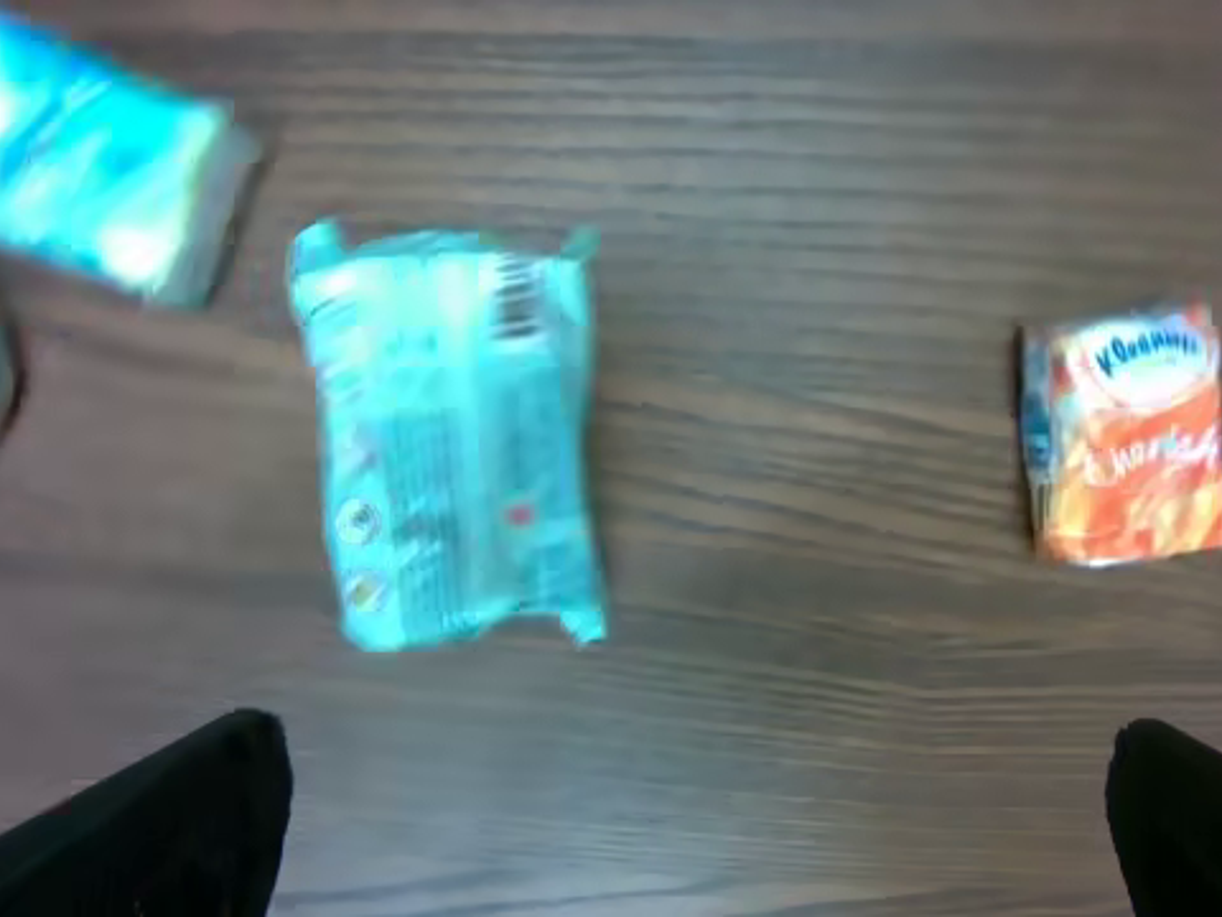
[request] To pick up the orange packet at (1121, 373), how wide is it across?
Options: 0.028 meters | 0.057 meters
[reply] 0.057 meters
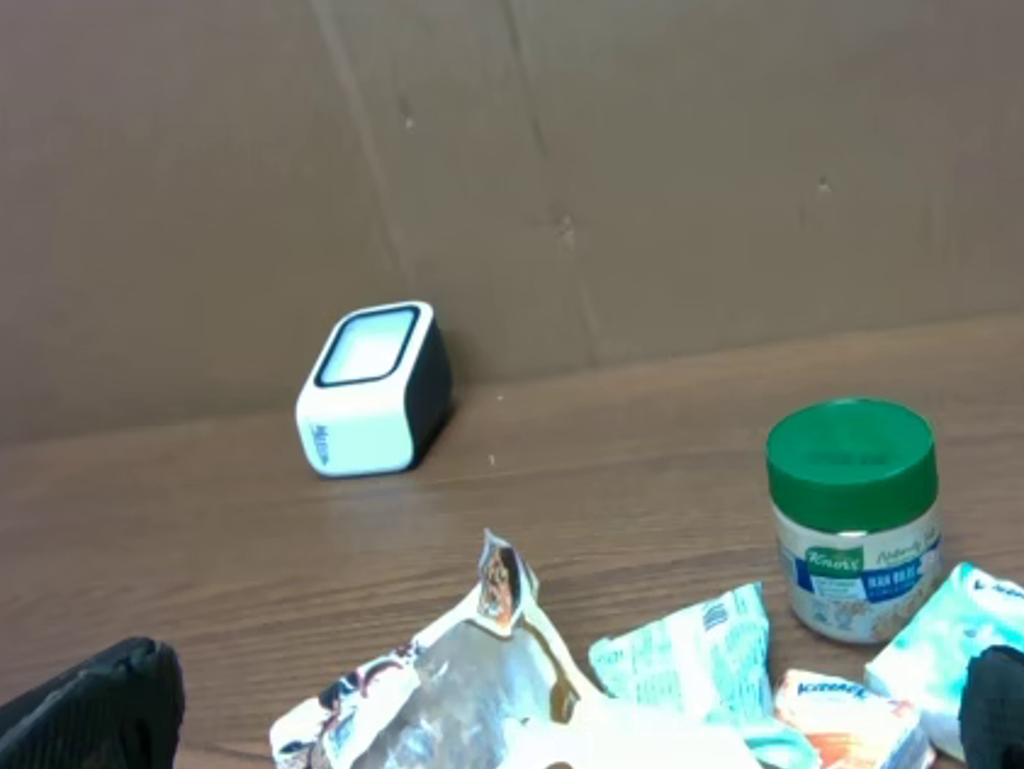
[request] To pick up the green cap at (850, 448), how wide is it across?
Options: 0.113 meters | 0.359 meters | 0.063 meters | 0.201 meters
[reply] 0.063 meters
